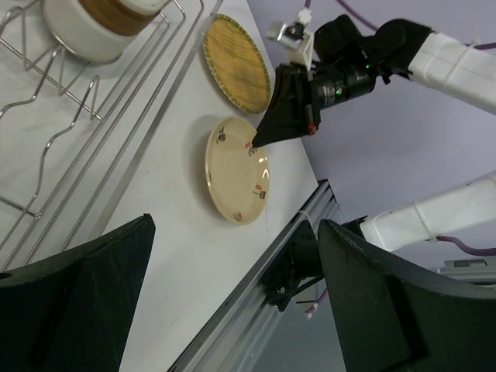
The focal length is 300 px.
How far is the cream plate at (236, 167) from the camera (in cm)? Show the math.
Real size ~ 15.3 cm
Edge pixels: (237, 118), (237, 222)
Size in the image = 222 - 118 = 104 px
Distance from the camera = focal length * real size / size in the image = 300 * 15.3 / 104 = 44.1 cm
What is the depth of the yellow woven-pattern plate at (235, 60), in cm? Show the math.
Real size ~ 16.7 cm
Edge pixels: (213, 21), (261, 110)
Size in the image = sqrt((261 - 213)**2 + (110 - 21)**2) = 101 px
Distance from the camera = focal length * real size / size in the image = 300 * 16.7 / 101 = 49.6 cm
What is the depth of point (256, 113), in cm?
52.7
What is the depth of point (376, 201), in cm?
73.8
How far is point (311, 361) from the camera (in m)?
0.535
